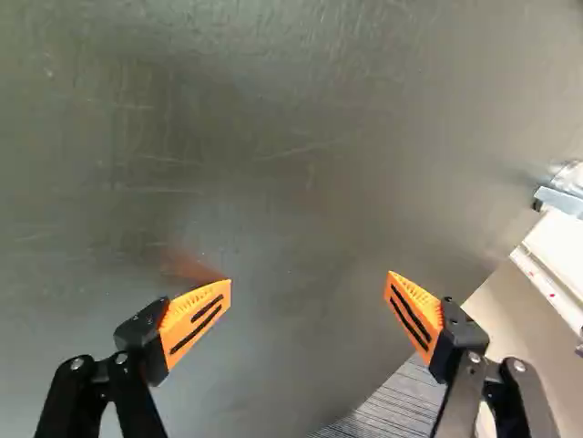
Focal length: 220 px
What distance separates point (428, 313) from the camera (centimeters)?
~12.9 cm
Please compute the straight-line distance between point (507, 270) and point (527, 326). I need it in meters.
~0.280 m
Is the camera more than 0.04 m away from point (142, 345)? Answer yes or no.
Yes
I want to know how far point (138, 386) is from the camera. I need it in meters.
~0.087 m
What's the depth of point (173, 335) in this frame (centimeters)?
~12.1 cm
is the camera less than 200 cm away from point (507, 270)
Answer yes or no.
Yes
